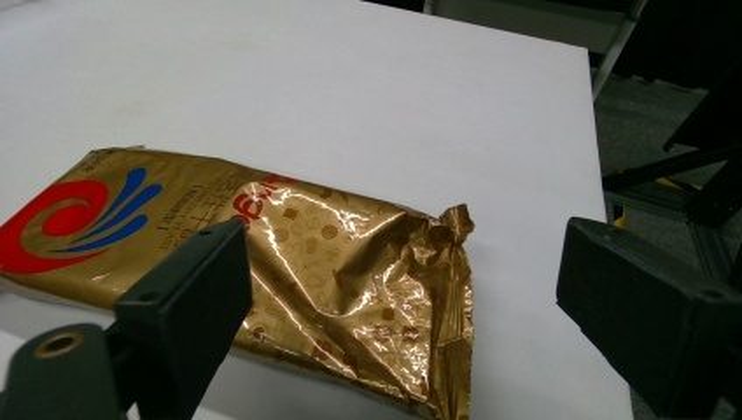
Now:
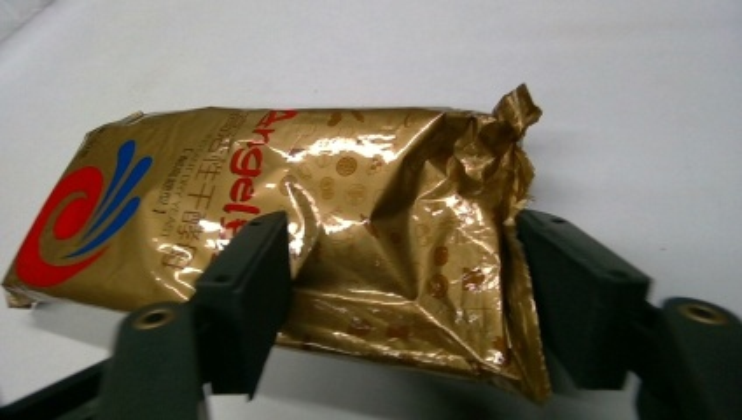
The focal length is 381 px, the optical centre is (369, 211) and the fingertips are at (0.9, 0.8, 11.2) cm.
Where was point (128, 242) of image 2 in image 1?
[129, 250]
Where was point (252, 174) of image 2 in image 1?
[251, 216]
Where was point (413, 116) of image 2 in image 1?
[385, 208]
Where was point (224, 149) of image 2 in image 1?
[230, 191]
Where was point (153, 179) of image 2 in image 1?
[161, 203]
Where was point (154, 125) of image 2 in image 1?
[166, 160]
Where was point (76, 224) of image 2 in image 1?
[72, 226]
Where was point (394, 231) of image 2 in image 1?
[355, 288]
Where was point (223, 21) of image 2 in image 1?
[220, 78]
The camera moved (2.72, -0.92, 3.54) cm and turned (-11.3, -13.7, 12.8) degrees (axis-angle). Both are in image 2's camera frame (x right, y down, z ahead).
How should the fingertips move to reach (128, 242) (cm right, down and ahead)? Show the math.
Same point in image 1: (129, 250)
Lens distortion: small
With the camera's turn undone = (129, 250) rotated by (11.3, 13.7, -12.8) degrees = (248, 212)
Shift in x = 248 - 128 = 120 px
Pixels from centre = 248 - 369 = -121 px
Depth = (focal length × move right - pixels from centre × move ahead) / shift = (381 × 2.72 - (-121) × 3.54) / 120 = (1036.32 - (-428.34)) / 120 = 1464.66 / 120 = 12.2 cm
Right of the camera = (x - centre x) × depth / focal length = (128 - 369) × 12.2 / 381 = -7.7 cm
Down from the camera = (y - centre y) × depth / focal length = (242 - 211) × 12.2 / 381 = 1.0 cm
From the fingertips = (right, down, depth) - fingertips = (-7.7, 1.0, 12.2) - (0.9, 0.8, 11.2) = (-8.6, 0.2, 1.0) cm
Between the fingers? no
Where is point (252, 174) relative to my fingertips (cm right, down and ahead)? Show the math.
Same point in image 1: (251, 216)
Lens distortion: small
With the camera's turn undone = (251, 216) rotated by (11.3, 13.7, -12.8) degrees = (340, 157)
Shift in x = 340 - 252 = 88 px
Pixels from centre = 340 - 369 = -29 px
Depth = (focal length × move right - pixels from centre × move ahead) / shift = (381 × 2.72 - (-29) × 3.54) / 88 = (1036.32 - (-102.66)) / 88 = 1138.98 / 88 = 12.9 cm
Right of the camera = (x - centre x) × depth / focal length = (252 - 369) × 12.9 / 381 = -4.0 cm
Down from the camera = (y - centre y) × depth / focal length = (174 - 211) × 12.9 / 381 = -1.3 cm
From the fingertips = (right, down, depth) - fingertips = (-4.0, -1.3, 12.9) - (0.9, 0.8, 11.2) = (-4.9, -2.1, 1.7) cm
Between the fingers? no
